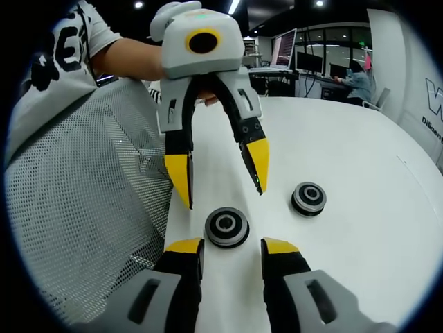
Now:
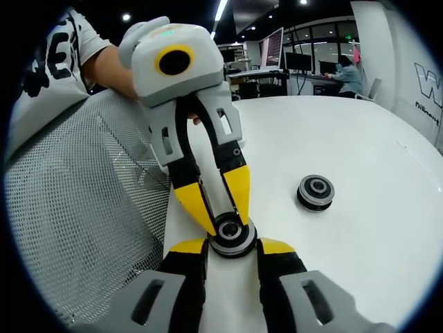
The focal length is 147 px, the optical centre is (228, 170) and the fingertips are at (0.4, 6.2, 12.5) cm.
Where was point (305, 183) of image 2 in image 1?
[300, 190]
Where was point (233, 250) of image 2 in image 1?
[228, 241]
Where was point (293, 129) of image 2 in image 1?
[296, 133]
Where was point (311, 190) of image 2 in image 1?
[305, 197]
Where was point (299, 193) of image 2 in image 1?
[293, 199]
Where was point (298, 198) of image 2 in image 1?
[292, 203]
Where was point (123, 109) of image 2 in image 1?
[132, 99]
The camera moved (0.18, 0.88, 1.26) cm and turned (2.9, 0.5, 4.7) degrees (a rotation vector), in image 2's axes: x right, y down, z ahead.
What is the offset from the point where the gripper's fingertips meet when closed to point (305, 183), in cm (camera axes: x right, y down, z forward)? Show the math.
Match in image 1: (300, 190)
Lens distortion: small
Corrected for the turn = (300, 190) rotated by (-2.9, -0.5, -4.7) degrees = (301, 192)
Parallax in y = 192 - 183 = 9 px, too small to triangulate
Depth by eye ≈ 14.2 cm
Right of the camera ≈ 8.3 cm
Down from the camera ≈ 1.4 cm
Offset = (right, down, depth) - fingertips = (8.3, 1.4, 14.2) - (0.4, 6.2, 12.5) = (7.9, -4.8, 1.7) cm
Between the fingers? no
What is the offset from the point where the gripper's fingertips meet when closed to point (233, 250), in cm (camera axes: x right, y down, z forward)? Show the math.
Match in image 1: (228, 241)
Lens distortion: too large to triangulate
Depth by eye ≈ 10.5 cm
Right of the camera ≈ 0.4 cm
Down from the camera ≈ 6.4 cm
Offset = (right, down, depth) - fingertips = (0.4, 6.4, 10.5) - (0.4, 6.2, 12.5) = (0.0, 0.2, -2.0) cm
Between the fingers? yes
